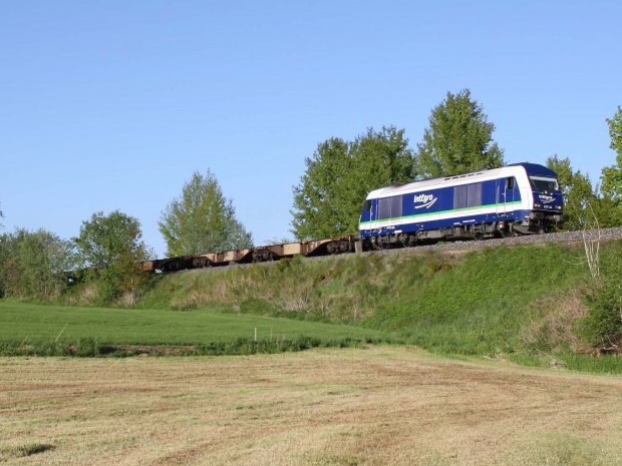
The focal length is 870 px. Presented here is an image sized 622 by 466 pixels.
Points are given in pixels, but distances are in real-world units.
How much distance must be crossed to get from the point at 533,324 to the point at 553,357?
3509 mm

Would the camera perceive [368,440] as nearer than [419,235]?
Yes

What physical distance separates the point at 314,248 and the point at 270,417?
142 ft

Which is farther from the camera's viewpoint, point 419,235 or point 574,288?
point 419,235

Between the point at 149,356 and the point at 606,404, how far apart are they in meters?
15.3

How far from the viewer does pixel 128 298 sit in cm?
6170

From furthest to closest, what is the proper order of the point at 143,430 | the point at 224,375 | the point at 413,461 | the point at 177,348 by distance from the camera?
the point at 177,348, the point at 224,375, the point at 143,430, the point at 413,461

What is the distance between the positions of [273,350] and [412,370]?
755cm

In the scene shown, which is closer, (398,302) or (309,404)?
(309,404)

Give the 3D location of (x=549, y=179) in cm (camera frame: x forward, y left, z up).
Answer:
(4609, -1246, 279)

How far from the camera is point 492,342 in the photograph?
33.7 meters

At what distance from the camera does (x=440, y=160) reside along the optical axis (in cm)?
6625

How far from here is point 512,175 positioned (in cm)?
4475

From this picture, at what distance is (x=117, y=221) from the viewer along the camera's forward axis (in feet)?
200

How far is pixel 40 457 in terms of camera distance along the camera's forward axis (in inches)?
431

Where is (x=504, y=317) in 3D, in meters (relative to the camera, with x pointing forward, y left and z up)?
(35.80, -7.86, -3.44)

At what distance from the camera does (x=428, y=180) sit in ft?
166

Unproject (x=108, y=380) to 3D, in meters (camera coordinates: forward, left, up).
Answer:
(21.65, 5.11, -3.73)

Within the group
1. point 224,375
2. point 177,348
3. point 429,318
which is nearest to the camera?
point 224,375

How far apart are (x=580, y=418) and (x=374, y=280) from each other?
32.7 metres

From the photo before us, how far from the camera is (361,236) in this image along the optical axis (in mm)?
55290

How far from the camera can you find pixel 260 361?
28817 mm

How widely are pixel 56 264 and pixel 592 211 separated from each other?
4072 cm
